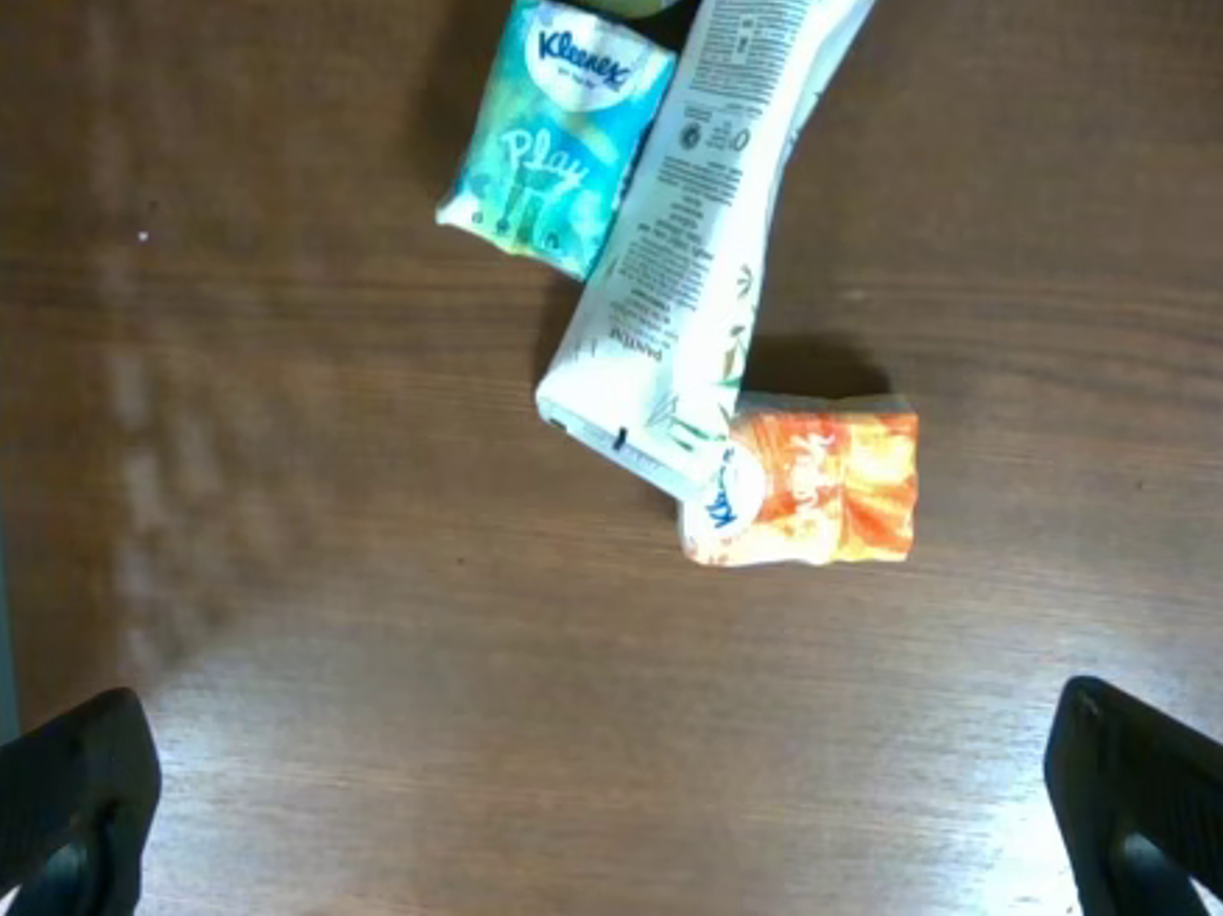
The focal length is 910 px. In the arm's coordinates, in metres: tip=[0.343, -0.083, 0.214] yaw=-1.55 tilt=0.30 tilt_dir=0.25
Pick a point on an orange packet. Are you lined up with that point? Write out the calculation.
Orange packet: at (808, 501)
Spot straight below the gripper: (648, 428)
Error right in the picture ≈ 0.051 m
Error up in the picture ≈ -0.025 m
Picture right, in the arm's axes = (cos(yaw), sin(yaw)) = (cos(-1.55), sin(-1.55)) = (0.021, -1.000)
Picture up, in the arm's axes = (-sin(yaw), cos(yaw)) = (1.000, 0.021)
Move = error right × picture right + error up × picture up = 0.051 × (0.021, -1.000) + (-0.025) × (1.000, 0.021) = (-0.024, -0.052) m
Target = tip + move = (0.343, -0.083) + (-0.024, -0.052) = (0.319, -0.135) m
Length of the move = √((-0.024)² + (-0.052)²) = 0.057 m
Lined up (within 0.02 m)? 0.057 ≥ 0.02, so no
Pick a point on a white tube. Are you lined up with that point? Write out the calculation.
White tube: at (640, 383)
Spot straight below the gripper: (648, 428)
Error right in the picture ≈ -0.003 m
Error up in the picture ≈ 0.014 m
Picture right, in the arm's axes = (cos(yaw), sin(yaw)) = (cos(-1.55), sin(-1.55)) = (0.021, -1.000)
Picture up, in the arm's axes = (-sin(yaw), cos(yaw)) = (1.000, 0.021)
Move = error right × picture right + error up × picture up = -0.003 × (0.021, -1.000) + 0.014 × (1.000, 0.021) = (0.014, 0.003) m
Target = tip + move = (0.343, -0.083) + (0.014, 0.003) = (0.357, -0.080) m
Length of the move = √(0.014² + 0.003²) = 0.014 m
Lined up (within 0.02 m)? 0.014 < 0.02, so yes
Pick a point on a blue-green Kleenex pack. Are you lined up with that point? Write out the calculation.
Blue-green Kleenex pack: at (579, 79)
Spot straight below the gripper: (648, 428)
Error right in the picture ≈ -0.022 m
Error up in the picture ≈ 0.103 m
Picture right, in the arm's axes = (cos(yaw), sin(yaw)) = (cos(-1.55), sin(-1.55)) = (0.021, -1.000)
Picture up, in the arm's axes = (-sin(yaw), cos(yaw)) = (1.000, 0.021)
Move = error right × picture right + error up × picture up = -0.022 × (0.021, -1.000) + 0.103 × (1.000, 0.021) = (0.103, 0.024) m
Target = tip + move = (0.343, -0.083) + (0.103, 0.024) = (0.446, -0.059) m
Length of the move = √(0.103² + 0.024²) = 0.106 m
Lined up (within 0.02 m)? 0.106 ≥ 0.02, so no
